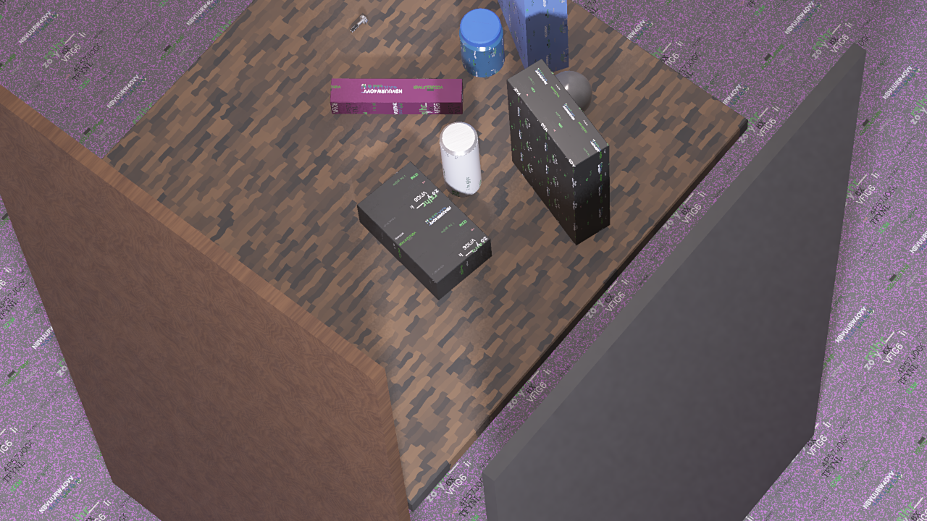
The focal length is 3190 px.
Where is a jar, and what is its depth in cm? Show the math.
Position in the image: (481, 43)
Opposite edges: (460, 44), (503, 41)
Size in the image = √((503 − 460)² + (44 − 41)²) = 43 px
True size ≈ 6.2 cm
Depth = focal length × true size ÷ size in the image = 3190 × 6.2 ÷ 43 = 460.0 cm
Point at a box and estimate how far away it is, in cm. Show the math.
Position in the image: (396, 96)
Opposite edges: (330, 96), (463, 96)
Size in the image = 463 − 330 = 133 px
True size ≈ 18.9 cm
Depth = focal length × true size ÷ size in the image = 3190 × 18.9 ÷ 133 = 453.3 cm
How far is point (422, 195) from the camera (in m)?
4.445
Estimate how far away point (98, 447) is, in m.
5.376
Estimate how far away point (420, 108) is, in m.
4.547
